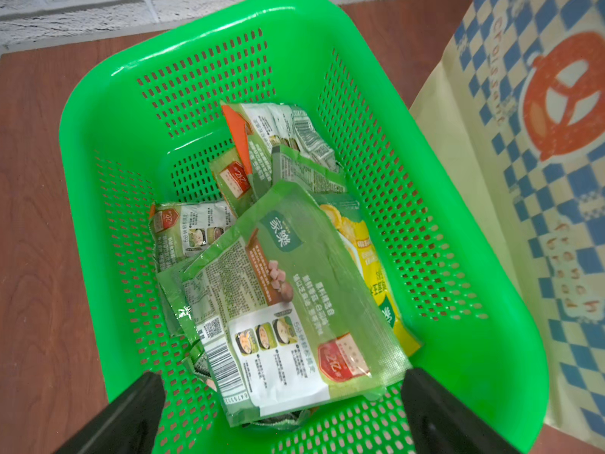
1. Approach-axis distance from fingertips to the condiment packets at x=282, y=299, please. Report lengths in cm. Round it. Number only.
8
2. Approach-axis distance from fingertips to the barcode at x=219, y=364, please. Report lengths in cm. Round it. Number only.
7
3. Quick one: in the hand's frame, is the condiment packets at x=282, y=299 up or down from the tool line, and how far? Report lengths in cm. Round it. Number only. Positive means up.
-3
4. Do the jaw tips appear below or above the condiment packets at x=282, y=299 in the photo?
below
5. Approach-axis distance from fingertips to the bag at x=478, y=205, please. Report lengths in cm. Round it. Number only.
12
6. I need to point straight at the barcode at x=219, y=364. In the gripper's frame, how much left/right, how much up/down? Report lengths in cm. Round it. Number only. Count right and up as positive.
[-5, -9]
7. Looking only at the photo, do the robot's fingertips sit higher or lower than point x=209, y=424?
higher
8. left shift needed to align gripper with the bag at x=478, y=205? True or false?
false
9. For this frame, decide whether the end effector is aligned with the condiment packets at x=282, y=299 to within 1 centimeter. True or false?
false
